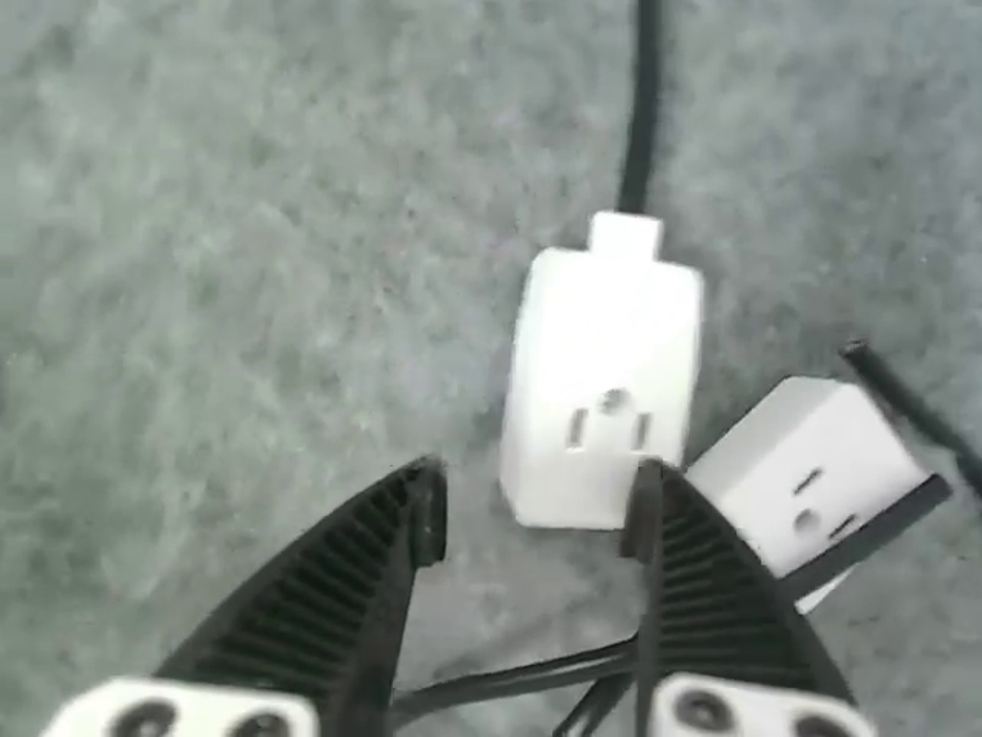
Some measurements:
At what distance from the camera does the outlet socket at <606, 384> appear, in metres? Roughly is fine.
0.12 metres
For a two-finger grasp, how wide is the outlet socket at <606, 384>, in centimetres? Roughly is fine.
3 centimetres
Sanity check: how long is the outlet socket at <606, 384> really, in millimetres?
58 millimetres
